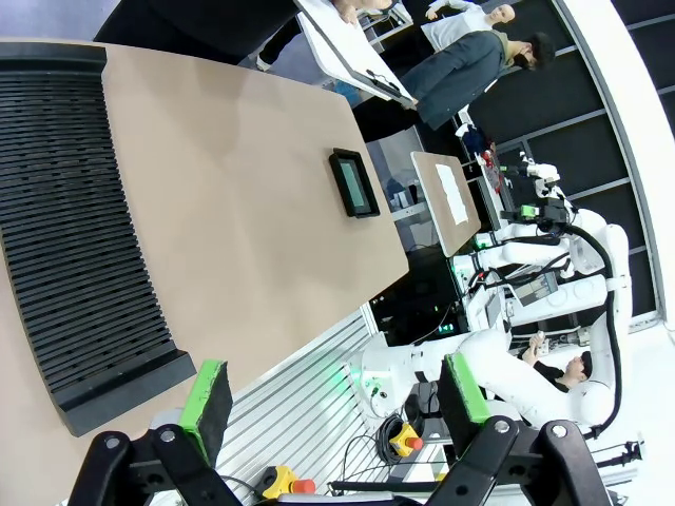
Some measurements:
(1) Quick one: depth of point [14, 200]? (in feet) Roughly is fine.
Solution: roughly 1 foot
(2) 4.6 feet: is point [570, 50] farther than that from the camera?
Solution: yes
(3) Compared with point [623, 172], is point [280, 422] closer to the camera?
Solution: yes
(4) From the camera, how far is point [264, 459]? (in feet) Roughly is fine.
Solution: roughly 2 feet
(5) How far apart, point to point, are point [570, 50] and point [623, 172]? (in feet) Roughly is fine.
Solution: roughly 5 feet
